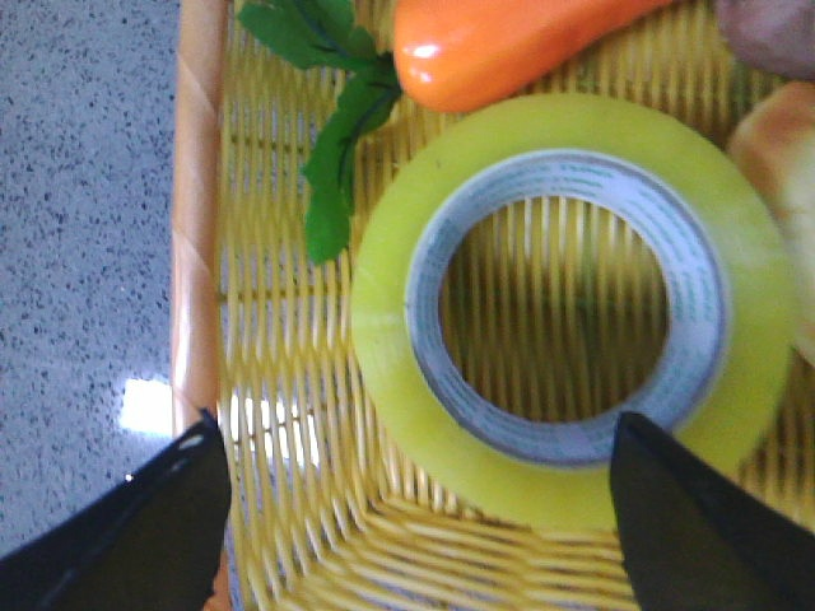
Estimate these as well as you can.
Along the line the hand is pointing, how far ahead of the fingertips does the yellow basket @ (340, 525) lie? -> 0.064 m from the fingertips.
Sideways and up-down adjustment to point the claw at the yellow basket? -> The offset is 0.023 m to the left and 0.070 m down.
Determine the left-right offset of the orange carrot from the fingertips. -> 0.017 m to the right, roughly.
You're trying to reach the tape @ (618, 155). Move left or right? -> Right, I think.
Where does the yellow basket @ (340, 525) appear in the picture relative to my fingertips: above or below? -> In the picture, the yellow basket @ (340, 525) is below the fingertips.
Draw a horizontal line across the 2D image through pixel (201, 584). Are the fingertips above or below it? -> The fingertips appear above pixel (201, 584) in the 2D image.
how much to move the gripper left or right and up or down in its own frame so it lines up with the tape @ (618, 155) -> The alignment correction needed for the tape @ (618, 155) in the gripper's frame is 0.055 m to the right and 0.047 m up.
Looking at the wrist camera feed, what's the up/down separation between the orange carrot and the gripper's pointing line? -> 0.072 m up.
